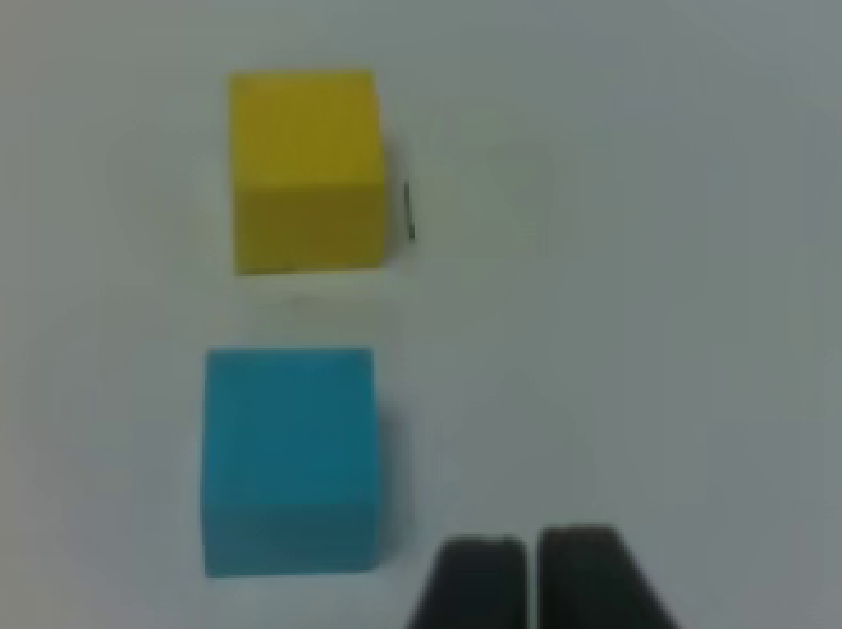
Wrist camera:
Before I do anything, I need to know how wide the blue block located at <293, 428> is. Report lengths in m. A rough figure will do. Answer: 0.04 m
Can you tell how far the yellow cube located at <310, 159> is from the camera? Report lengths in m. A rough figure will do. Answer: 0.39 m
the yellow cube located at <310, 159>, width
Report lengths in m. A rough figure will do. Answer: 0.04 m
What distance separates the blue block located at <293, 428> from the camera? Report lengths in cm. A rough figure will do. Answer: 34 cm
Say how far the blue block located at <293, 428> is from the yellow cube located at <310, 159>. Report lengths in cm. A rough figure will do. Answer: 8 cm
